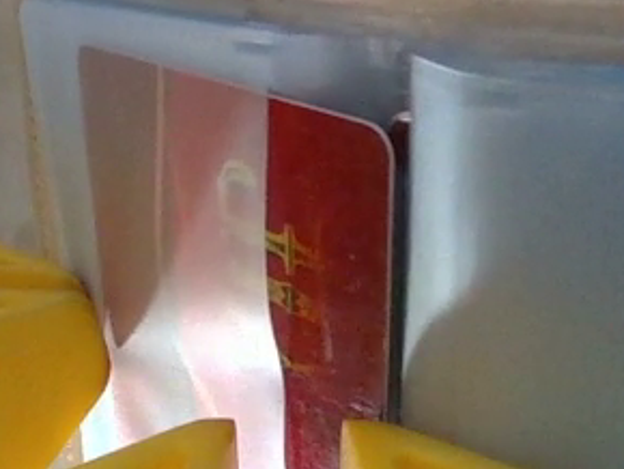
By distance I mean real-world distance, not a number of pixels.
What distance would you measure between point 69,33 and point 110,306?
0.044m

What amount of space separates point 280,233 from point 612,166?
0.042 meters

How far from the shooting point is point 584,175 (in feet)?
0.258

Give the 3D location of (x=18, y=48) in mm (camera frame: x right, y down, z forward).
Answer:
(-54, -34, 150)

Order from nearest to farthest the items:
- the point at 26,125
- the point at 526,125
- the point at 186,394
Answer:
the point at 526,125, the point at 186,394, the point at 26,125

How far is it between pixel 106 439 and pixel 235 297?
0.049 meters

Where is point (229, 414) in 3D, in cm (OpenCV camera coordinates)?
(-1.2, 2.5, 12.1)

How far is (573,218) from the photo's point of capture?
3.16 inches

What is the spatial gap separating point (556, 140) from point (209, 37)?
1.92 inches

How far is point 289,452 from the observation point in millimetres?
113

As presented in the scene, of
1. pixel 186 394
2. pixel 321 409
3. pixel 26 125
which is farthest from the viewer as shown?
pixel 26 125

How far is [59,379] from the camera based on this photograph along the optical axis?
0.404ft

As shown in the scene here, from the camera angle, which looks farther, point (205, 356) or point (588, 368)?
point (205, 356)

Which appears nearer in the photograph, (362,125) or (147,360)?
(362,125)

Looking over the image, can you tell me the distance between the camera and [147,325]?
0.432 feet

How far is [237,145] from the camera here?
0.354ft

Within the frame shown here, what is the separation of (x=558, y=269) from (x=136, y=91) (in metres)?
0.068

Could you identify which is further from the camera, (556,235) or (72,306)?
(72,306)

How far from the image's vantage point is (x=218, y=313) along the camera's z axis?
118 millimetres

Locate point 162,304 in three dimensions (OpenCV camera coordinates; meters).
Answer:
(-0.022, 0.010, 0.127)

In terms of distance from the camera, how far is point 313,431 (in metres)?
0.109

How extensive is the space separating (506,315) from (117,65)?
0.069 metres

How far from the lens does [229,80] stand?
0.107 metres
